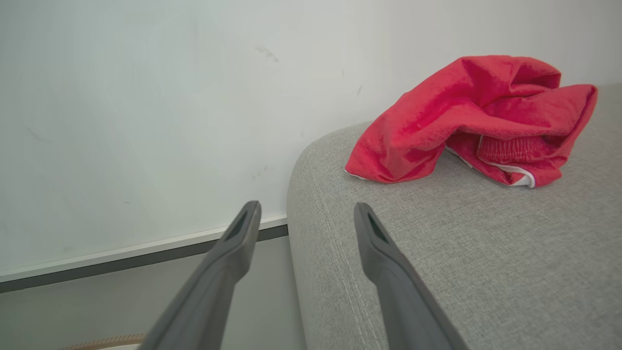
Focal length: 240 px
[request] Tell me whether the spot at pixel x=228, y=35 is closer to the camera than the spot at pixel x=300, y=89. (yes/no)
[reply] Yes.
[request] What's the distance from my viewpoint to the spot at pixel x=158, y=264?
[reply] 60.5 cm.
[request] How far into the scene is the spot at pixel x=202, y=90, counting from the camera?
[reply] 40.4 cm.
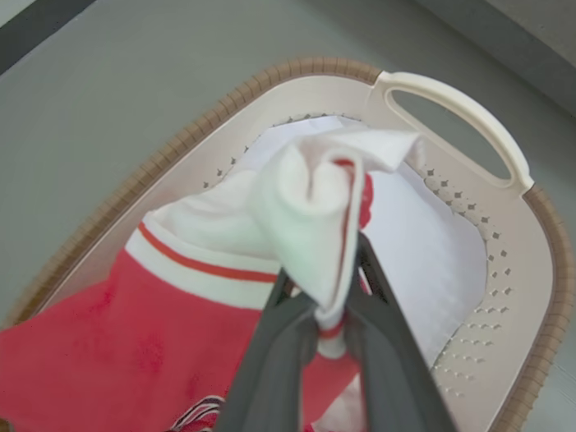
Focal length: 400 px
[request] Tell me whether the spot at pixel x=239, y=16 is closer to the camera than the spot at pixel x=501, y=52. (yes/no)
[reply] No.
[request] What's the distance from my viewpoint to the spot at pixel x=57, y=372?
[reply] 18.8 cm.
[request] How far into the scene is the spot at pixel x=467, y=71, counting from the camera?
[reply] 42.1 cm.
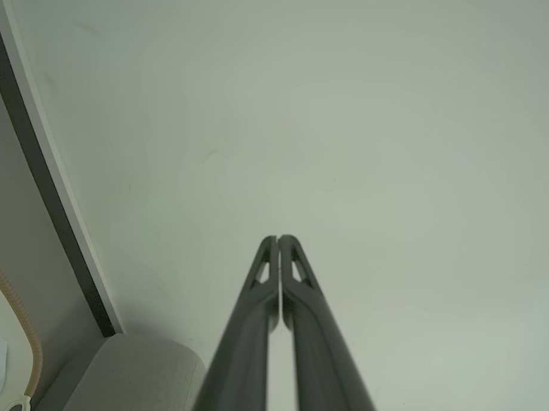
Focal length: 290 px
[request] Tell me whether the spot at pixel x=481, y=399 is closer to the camera than the spot at pixel x=231, y=148. (yes/no)
[reply] No.
[request] What's the distance from my viewpoint to the spot at pixel x=281, y=209?
[reply] 61.7 cm.
[request] How far into the scene is the spot at pixel x=385, y=234, counting from the camera?
[reply] 64.1 cm.
